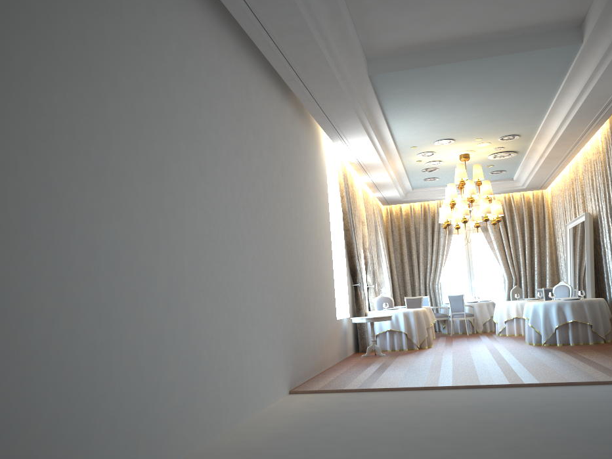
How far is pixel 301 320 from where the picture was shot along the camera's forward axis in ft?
27.4

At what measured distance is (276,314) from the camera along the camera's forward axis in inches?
284

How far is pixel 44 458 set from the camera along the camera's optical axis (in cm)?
305

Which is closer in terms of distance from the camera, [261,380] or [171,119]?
[171,119]

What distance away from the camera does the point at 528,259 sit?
1735 cm

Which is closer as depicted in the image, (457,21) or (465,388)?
(465,388)

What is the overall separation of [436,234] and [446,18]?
11.3 m

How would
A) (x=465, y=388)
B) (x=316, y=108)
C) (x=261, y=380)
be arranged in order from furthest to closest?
1. (x=316, y=108)
2. (x=465, y=388)
3. (x=261, y=380)

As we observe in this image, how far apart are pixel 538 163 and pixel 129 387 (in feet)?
41.2

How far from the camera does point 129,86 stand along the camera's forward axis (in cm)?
425

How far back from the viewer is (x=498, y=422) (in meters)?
5.01

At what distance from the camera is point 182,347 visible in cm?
469

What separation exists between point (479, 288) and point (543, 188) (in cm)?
793

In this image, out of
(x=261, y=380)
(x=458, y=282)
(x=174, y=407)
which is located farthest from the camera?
(x=458, y=282)

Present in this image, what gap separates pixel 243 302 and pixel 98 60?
3.00 m

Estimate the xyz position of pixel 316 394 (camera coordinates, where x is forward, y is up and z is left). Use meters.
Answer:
(7.27, -2.06, -0.14)

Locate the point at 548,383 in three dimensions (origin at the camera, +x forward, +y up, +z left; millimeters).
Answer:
(6700, -1790, -2815)

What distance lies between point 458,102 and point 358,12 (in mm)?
3407

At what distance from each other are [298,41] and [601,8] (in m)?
3.59

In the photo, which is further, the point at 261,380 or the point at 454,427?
the point at 261,380

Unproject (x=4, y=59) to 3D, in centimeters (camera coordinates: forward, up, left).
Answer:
(305, 88, 156)

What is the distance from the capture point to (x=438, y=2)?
6957 millimetres

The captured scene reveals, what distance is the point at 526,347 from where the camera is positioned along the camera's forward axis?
36.1 ft
